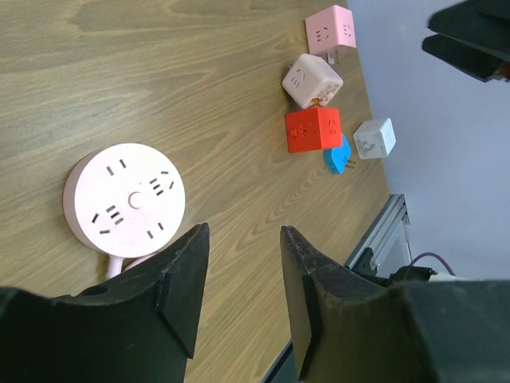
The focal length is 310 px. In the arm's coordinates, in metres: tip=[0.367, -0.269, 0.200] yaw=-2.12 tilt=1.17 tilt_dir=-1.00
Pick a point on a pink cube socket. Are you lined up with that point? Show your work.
Pink cube socket: at (330, 28)
Where the gripper would land if it went straight down: (116, 227)
Gap right in the picture ≈ 0.305 m
Gap up in the picture ≈ 0.303 m
Picture right, in the arm's axes = (cos(yaw), sin(yaw)) = (cos(-2.12), sin(-2.12)) = (-0.522, -0.853)
Picture up, in the arm's axes = (-sin(yaw), cos(yaw)) = (0.853, -0.522)
Move = gap right × picture right + gap up × picture up = 0.305 × (-0.522, -0.853) + 0.303 × (0.853, -0.522) = (0.099, -0.418) m
Target = tip + move = (0.367, -0.269) + (0.099, -0.418) = (0.466, -0.687) m
Length of the move = √(0.099² + (-0.418)²) = 0.430 m
Lined up (within 0.02 m)? 0.430 ≥ 0.02, so no
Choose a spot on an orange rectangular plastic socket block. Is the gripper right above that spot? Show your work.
Orange rectangular plastic socket block: at (314, 129)
Where the gripper would land if it went straight down: (116, 227)
Gap right in the picture ≈ 0.260 m
Gap up in the picture ≈ 0.132 m
Picture right, in the arm's axes = (cos(yaw), sin(yaw)) = (cos(-2.12), sin(-2.12)) = (-0.522, -0.853)
Picture up, in the arm's axes = (-sin(yaw), cos(yaw)) = (0.853, -0.522)
Move = gap right × picture right + gap up × picture up = 0.260 × (-0.522, -0.853) + 0.132 × (0.853, -0.522) = (-0.023, -0.291) m
Target = tip + move = (0.367, -0.269) + (-0.023, -0.291) = (0.344, -0.560) m
Length of the move = √((-0.023)² + (-0.291)²) = 0.292 m
Lined up (within 0.02 m)? 0.292 ≥ 0.02, so no
